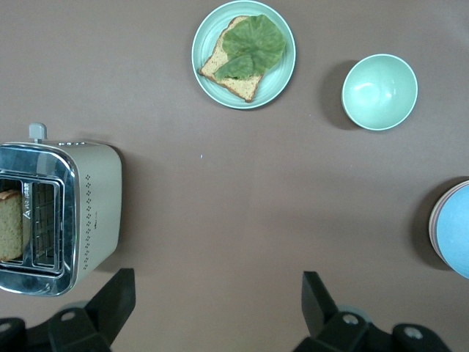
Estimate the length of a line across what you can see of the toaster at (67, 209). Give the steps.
Physical span ≈ 17.2 cm
Edges: (22, 209), (120, 209)
Apparent span = 120 − 22 = 98 px
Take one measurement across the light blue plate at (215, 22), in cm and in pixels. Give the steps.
Physical span ≈ 20.1 cm
Edges: (192, 54), (295, 54)
Apparent span = 295 − 192 = 103 px
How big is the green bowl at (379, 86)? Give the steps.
Physical span ≈ 13.6 cm
Edges: (347, 75), (412, 108)
Apparent span = √((412 − 347)² + (108 − 75)²) = 73 px
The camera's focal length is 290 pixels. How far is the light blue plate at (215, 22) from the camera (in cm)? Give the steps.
Depth = focal length × physical span ÷ apparent span = 290 × 20.1 ÷ 103 = 56.6 cm
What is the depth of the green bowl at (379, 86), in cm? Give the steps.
Depth = focal length × physical span ÷ apparent span = 290 × 13.6 ÷ 73 = 54.0 cm
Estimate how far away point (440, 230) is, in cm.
55.7
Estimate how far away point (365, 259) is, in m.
0.61
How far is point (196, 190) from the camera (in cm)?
60.8
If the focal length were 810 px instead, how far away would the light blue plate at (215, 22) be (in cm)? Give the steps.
Depth = focal length × physical span ÷ apparent span = 810 × 20.1 ÷ 103 = 158.1 cm
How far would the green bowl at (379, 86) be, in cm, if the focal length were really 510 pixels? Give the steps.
Depth = focal length × physical span ÷ apparent span = 510 × 13.6 ÷ 73 = 95.0 cm
